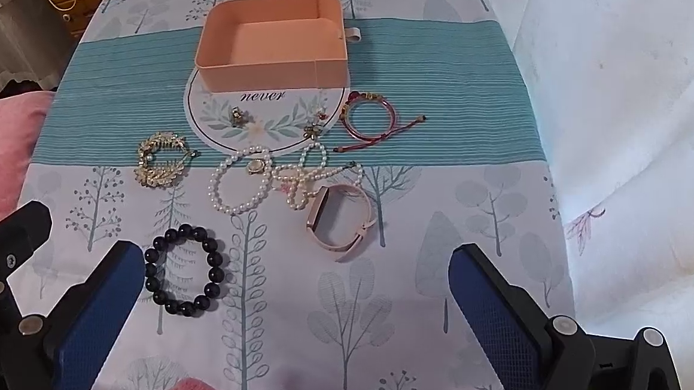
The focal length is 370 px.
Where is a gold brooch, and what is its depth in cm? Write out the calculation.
Location: (152, 174)
Endpoints: (140, 184), (179, 136)
Apparent size = sqrt((179 - 140)^2 + (184 - 136)^2) = 62 px
True size ≈ 7.1 cm
Depth = focal length * true size / apparent size = 370 * 7.1 / 62 = 42.4 cm
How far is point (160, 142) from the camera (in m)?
0.418
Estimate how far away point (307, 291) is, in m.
0.322
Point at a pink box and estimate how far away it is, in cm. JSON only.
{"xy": [279, 42], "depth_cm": 48.3}
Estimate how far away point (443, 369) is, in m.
0.269
